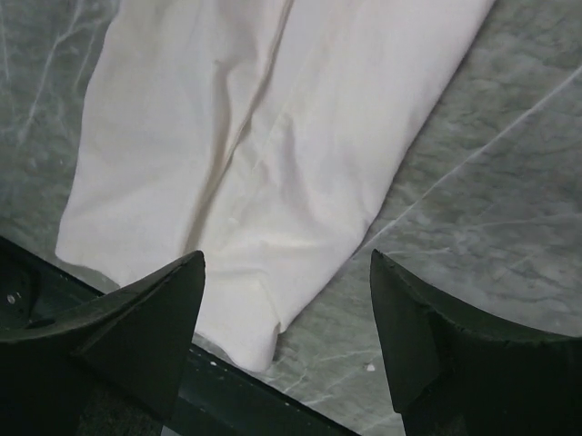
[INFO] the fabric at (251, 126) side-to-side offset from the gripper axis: 1.2 inches to the left
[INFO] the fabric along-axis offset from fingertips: 5.2 inches
